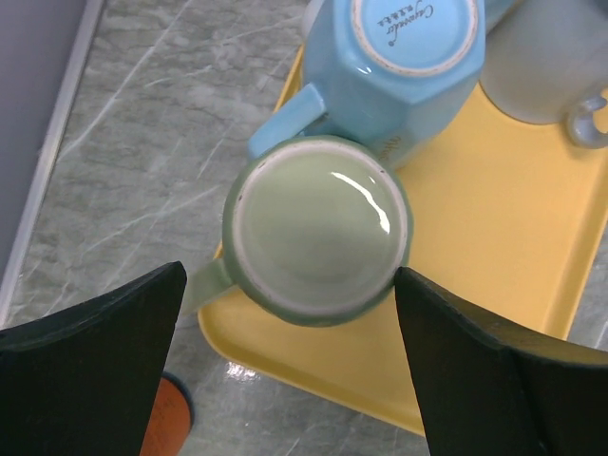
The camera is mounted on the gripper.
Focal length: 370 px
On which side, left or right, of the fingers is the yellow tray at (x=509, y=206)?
right
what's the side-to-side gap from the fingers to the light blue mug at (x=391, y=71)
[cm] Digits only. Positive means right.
3.8
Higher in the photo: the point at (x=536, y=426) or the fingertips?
the fingertips
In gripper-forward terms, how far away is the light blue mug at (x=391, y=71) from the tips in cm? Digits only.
4.9
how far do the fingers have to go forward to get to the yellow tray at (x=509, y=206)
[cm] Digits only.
8.8
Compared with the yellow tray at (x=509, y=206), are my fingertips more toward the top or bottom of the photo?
bottom
